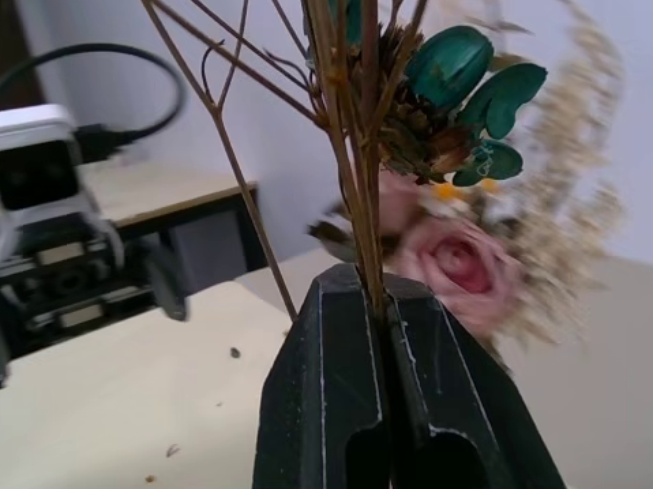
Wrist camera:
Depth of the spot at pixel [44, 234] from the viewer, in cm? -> 26.2 centimeters
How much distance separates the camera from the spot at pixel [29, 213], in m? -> 0.275 meters
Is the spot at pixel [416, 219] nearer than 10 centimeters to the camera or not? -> no
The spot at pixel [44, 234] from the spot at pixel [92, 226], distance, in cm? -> 2.2 centimeters
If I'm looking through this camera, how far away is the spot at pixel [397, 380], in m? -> 0.068 meters
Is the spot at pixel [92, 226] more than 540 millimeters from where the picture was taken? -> no
